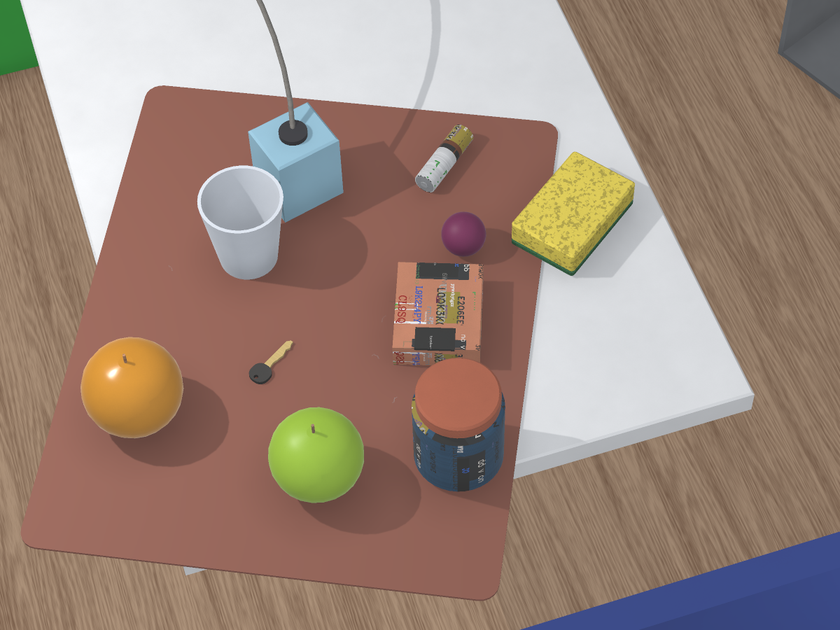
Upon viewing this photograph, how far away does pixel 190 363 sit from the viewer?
1717mm

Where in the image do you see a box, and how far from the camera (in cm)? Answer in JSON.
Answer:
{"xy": [437, 312], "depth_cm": 170.9}

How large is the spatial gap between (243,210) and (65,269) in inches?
42.81

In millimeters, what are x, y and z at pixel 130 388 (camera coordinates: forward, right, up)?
(1617, -235, -60)

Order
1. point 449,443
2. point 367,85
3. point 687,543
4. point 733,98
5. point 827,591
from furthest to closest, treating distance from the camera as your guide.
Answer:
point 733,98 > point 687,543 > point 367,85 > point 449,443 > point 827,591

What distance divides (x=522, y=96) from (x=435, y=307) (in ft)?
0.909

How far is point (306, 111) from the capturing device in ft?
5.821

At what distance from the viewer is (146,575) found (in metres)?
2.526

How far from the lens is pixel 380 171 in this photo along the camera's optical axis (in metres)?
1.834

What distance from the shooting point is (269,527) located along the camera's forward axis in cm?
162.4

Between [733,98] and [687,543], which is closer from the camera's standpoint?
[687,543]

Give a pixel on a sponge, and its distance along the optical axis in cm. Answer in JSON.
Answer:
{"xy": [572, 213], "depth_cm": 176.4}

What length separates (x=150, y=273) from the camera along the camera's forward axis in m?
1.773

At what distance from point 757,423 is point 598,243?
0.928 meters

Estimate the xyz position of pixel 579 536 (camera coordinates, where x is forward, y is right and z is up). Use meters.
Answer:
(2.545, 0.203, -0.283)

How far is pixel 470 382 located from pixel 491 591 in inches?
6.57

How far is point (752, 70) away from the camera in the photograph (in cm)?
298.9

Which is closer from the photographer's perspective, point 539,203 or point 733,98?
point 539,203

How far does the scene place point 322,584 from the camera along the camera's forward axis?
251.3 centimetres
